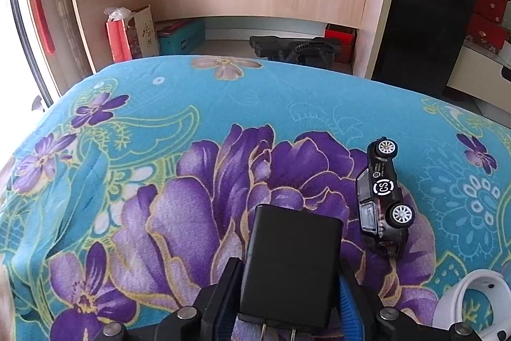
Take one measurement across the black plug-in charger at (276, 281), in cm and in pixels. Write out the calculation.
True span ≈ 3.8 cm
Endpoints: (243, 277), (336, 290)
Apparent span = sqrt((336 - 243)^2 + (290 - 277)^2) = 94 px
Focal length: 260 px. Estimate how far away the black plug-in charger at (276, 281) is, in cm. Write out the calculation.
Depth = focal length * true span / apparent span = 260 * 3.8 / 94 = 10.5 cm
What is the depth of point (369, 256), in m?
0.14
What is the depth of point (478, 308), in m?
0.11
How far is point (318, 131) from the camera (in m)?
0.19
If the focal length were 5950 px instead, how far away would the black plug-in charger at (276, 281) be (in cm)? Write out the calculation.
Depth = focal length * true span / apparent span = 5950 * 3.8 / 94 = 240.5 cm
